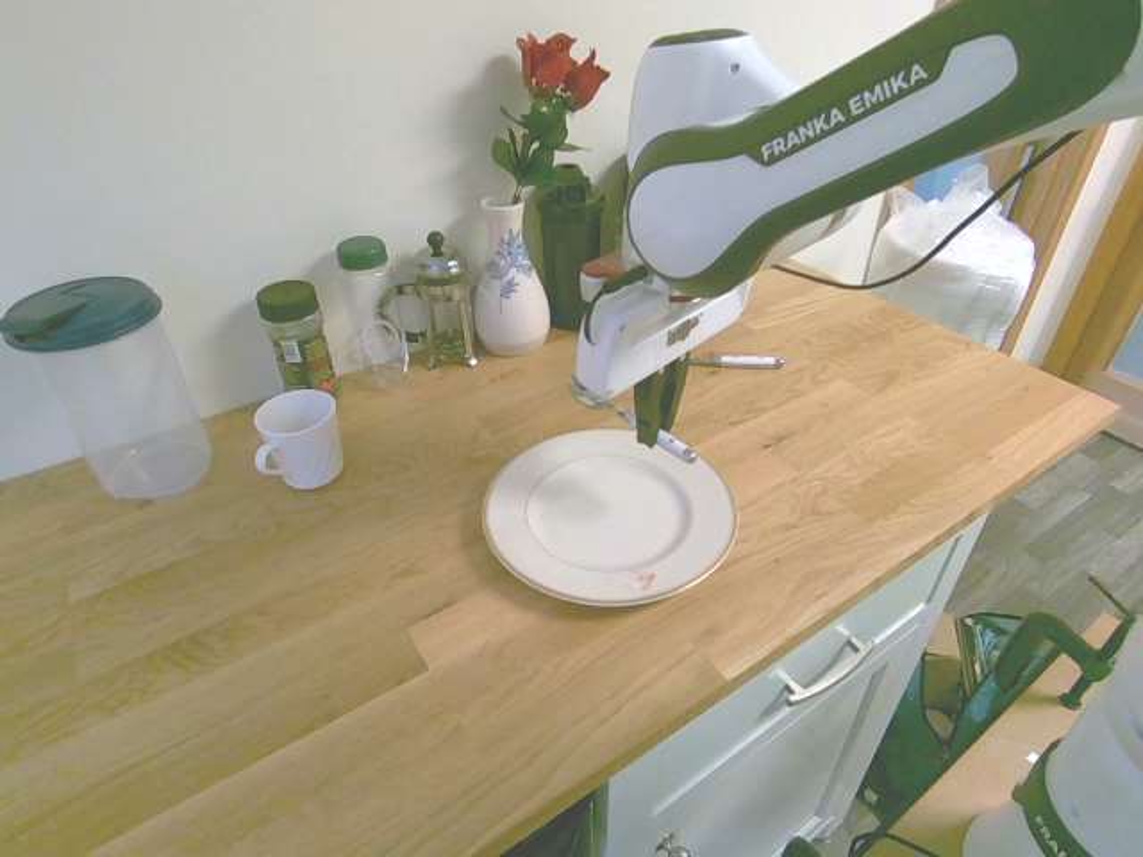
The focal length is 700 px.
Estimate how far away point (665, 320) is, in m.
0.584
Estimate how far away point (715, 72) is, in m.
0.459
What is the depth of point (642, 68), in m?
0.487
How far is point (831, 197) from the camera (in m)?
0.350
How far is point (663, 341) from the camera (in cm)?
59.2
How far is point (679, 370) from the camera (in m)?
0.647
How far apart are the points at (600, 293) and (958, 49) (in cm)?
27.9
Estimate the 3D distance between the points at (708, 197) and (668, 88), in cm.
13.3
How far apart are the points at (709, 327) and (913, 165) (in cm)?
31.7
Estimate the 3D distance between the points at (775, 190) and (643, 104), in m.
0.170
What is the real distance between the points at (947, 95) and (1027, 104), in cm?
3.1
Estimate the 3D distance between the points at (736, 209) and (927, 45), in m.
0.111
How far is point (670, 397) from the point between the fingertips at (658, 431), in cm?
4.6
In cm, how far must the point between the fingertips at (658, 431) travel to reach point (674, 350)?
10.9
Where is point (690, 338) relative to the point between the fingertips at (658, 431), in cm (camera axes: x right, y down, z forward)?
1.9, -8.2, -7.3
